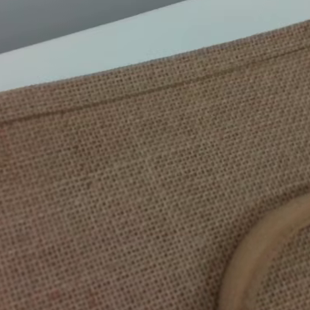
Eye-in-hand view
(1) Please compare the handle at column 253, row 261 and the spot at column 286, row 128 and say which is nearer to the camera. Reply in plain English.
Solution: Of the handle at column 253, row 261 and the spot at column 286, row 128, the one in front from the camera's view is the handle at column 253, row 261.
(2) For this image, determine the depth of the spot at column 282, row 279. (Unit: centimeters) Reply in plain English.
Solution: The depth of the spot at column 282, row 279 is 21.1 centimeters.
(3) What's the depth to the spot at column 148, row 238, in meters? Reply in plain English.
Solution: The camera sees the spot at column 148, row 238 at a depth of 0.207 meters.
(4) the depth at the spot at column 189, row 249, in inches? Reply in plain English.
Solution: The z-distance from the camera to the spot at column 189, row 249 is 8.2 inches.
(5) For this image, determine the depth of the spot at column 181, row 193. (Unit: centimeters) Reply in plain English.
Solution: The spot at column 181, row 193 is at a depth of 21.9 centimeters.
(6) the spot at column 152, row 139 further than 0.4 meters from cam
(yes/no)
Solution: no
